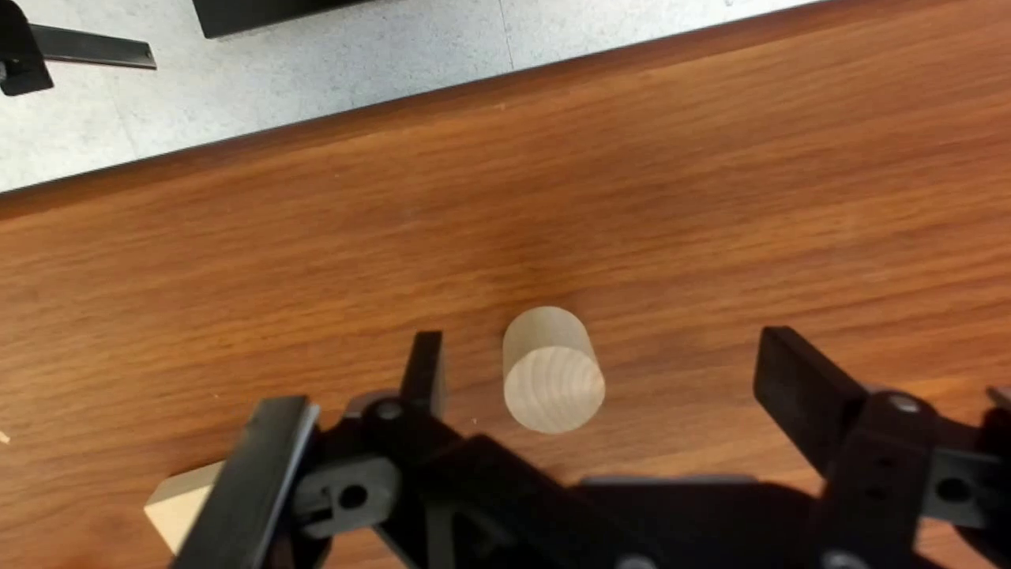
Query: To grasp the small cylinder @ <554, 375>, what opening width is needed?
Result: Approx. 2.7 cm.
